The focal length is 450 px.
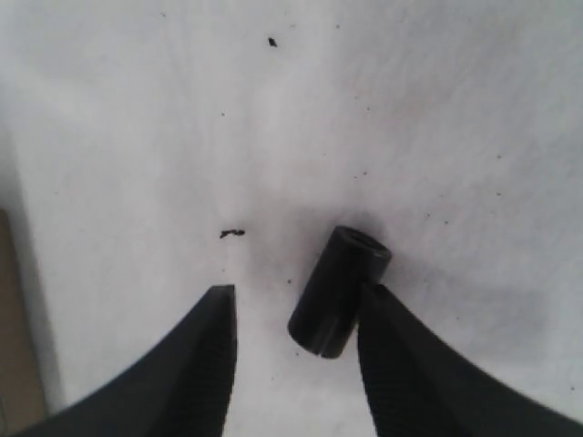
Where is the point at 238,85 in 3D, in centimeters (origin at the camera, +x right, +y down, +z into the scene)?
(-1.6, -3.4, 13.6)

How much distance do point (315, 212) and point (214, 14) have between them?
2.61 inches

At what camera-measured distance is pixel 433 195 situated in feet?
0.416

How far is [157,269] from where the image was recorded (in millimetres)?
149

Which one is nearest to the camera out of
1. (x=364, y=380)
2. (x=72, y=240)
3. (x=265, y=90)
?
(x=364, y=380)

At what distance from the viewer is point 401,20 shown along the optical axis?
0.405ft

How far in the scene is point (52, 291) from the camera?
158mm

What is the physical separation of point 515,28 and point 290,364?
115 mm

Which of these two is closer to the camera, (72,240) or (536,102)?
(536,102)

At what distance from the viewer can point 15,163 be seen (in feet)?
0.511

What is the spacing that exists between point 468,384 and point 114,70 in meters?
0.131

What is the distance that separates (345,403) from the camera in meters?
0.139

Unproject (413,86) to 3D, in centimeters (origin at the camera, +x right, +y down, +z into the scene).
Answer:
(3.3, -3.1, 12.5)

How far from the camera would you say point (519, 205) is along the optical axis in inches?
4.81

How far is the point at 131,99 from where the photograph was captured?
5.66 inches

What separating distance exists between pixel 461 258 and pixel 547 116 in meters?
0.043

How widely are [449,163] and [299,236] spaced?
4.8 centimetres

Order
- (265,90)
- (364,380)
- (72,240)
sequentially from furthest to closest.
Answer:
(72,240)
(265,90)
(364,380)

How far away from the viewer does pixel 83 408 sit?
6.6 cm

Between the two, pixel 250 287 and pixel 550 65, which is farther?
pixel 250 287

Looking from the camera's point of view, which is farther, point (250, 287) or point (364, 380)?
point (250, 287)

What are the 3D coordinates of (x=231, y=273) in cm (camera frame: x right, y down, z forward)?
(-1.9, 2.4, 14.3)

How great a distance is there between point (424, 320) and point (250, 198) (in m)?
0.063
